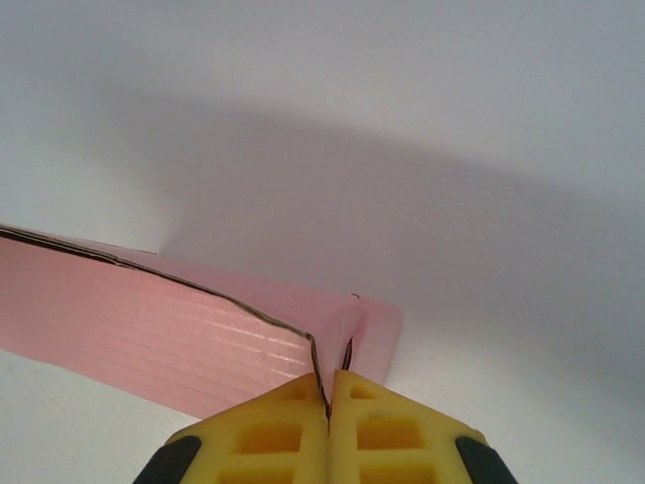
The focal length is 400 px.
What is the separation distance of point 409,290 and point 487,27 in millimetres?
157

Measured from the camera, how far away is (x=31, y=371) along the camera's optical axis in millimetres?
242

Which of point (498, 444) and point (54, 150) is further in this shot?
point (54, 150)

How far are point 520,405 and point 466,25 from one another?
0.672 feet

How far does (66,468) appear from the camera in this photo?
0.221 meters

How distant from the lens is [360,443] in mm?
67

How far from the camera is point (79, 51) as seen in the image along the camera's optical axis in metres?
0.304

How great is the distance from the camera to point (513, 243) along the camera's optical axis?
0.191m

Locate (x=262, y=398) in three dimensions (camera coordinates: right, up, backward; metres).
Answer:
(-0.012, -0.031, -0.077)

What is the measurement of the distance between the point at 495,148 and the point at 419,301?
0.293ft

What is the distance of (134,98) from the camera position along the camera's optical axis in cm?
27.7

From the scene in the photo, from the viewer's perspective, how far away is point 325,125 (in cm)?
23.3

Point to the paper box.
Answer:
(152, 323)

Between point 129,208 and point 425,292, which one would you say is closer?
point 425,292

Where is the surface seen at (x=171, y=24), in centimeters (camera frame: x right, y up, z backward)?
(-11.2, 15.9, -28.6)

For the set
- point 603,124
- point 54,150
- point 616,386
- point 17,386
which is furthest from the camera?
point 54,150

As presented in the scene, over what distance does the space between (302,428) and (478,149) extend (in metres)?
0.182

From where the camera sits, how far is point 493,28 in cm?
22.1
